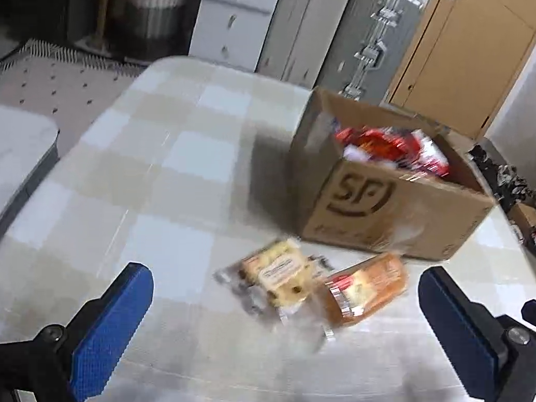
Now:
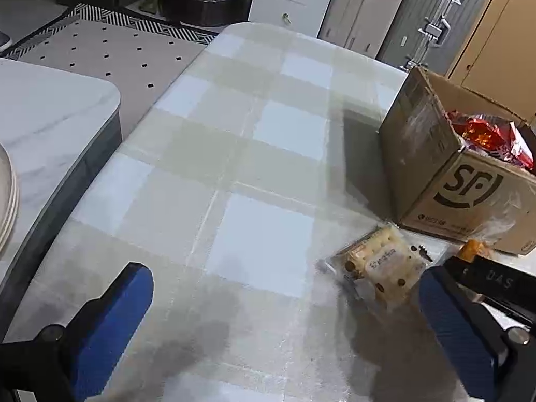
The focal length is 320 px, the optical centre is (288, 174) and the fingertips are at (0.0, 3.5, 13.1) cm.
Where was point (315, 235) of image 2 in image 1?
[214, 249]
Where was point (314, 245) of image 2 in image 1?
[212, 258]
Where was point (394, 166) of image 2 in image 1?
[297, 183]
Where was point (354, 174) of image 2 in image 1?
[258, 193]
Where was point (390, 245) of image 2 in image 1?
[285, 255]
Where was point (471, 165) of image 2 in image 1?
[356, 174]
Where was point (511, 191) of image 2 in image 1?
[410, 197]
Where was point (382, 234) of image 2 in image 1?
[279, 246]
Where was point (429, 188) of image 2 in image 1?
[320, 199]
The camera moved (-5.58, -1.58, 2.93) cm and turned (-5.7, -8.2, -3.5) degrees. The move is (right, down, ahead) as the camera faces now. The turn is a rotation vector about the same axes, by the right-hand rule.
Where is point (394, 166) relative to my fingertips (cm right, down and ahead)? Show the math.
In image 1: (297, 183)
Lens distortion: too large to triangulate
Depth: about 35.6 cm
Right of the camera: about 12.2 cm
Down from the camera: about -0.9 cm
From the fingertips = (right, down, depth) - fingertips = (12.2, -0.9, 35.6) - (0.0, 3.5, 13.1) = (12.2, -4.4, 22.5) cm
Would closing now pinch that exact spot? no
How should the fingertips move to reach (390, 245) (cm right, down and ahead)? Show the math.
In image 1: (285, 255)
Lens distortion: too large to triangulate
Depth: about 28.1 cm
Right of the camera: about 9.4 cm
Down from the camera: about 6.5 cm
From the fingertips = (right, down, depth) - fingertips = (9.4, 6.5, 28.1) - (0.0, 3.5, 13.1) = (9.4, 3.0, 15.0) cm
Would closing now pinch that exact spot? no
